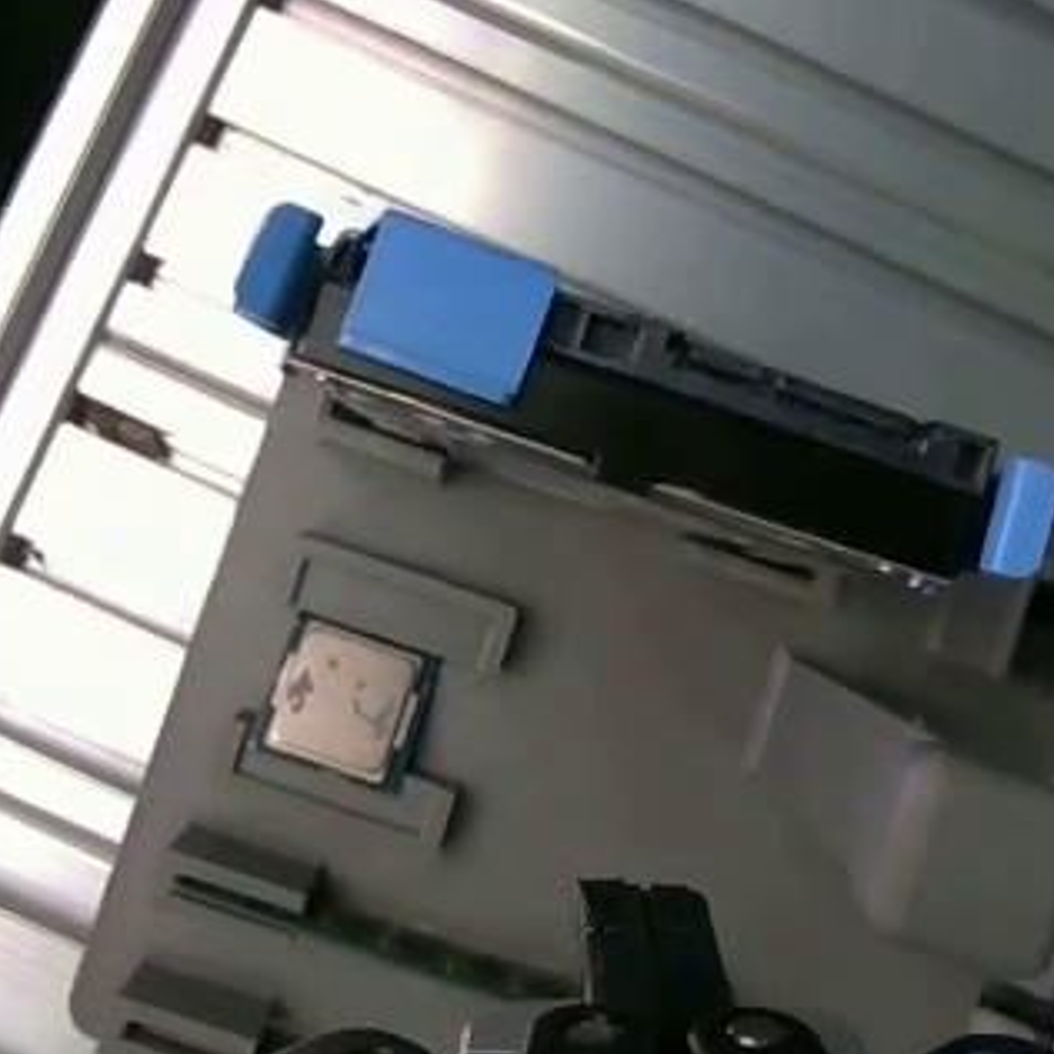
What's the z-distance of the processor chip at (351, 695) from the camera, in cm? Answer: It's roughly 32.3 cm from the lens.
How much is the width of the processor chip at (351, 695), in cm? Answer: Roughly 3.4 cm.
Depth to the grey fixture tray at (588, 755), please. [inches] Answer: It's about 13.1 in away.
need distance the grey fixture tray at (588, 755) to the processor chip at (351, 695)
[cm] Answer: About 6.1 cm, straight-line.
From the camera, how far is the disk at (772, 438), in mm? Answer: That's 188 mm.
